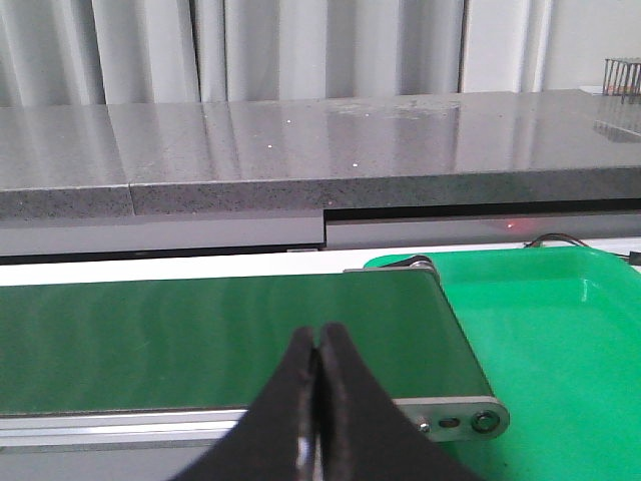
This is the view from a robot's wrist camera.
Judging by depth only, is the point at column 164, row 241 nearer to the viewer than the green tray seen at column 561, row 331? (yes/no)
No
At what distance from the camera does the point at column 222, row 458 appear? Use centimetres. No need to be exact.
Its depth is about 6 centimetres.
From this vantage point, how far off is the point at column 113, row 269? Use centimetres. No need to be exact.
Estimated at 59 centimetres.
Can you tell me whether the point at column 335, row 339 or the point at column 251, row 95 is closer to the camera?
The closer one is the point at column 335, row 339.
